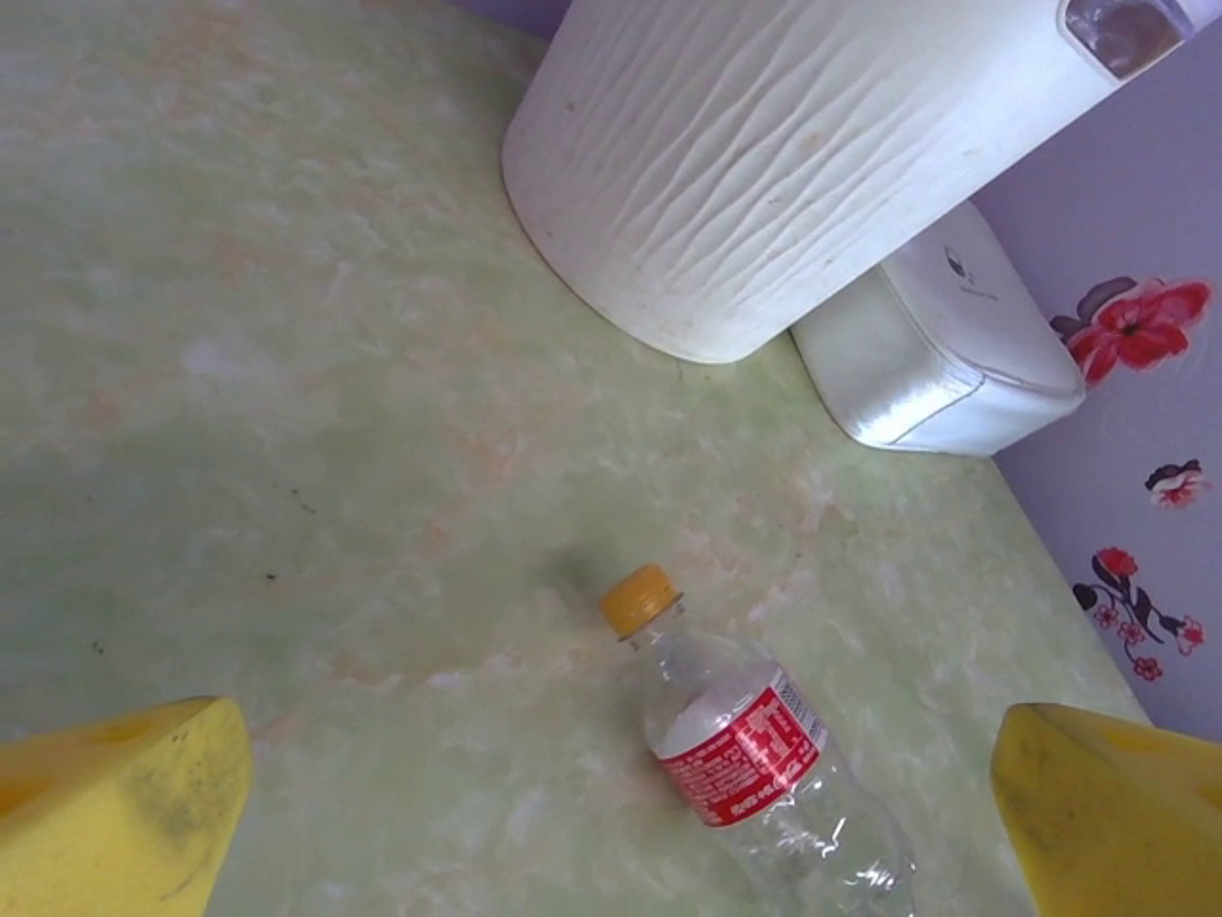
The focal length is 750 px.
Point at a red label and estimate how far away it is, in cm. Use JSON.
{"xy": [753, 763], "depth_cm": 26.8}
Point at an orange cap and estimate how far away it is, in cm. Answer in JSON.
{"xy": [646, 591], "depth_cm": 29.5}
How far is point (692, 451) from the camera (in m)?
0.42
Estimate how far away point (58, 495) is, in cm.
23.0
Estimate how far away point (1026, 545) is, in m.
0.62
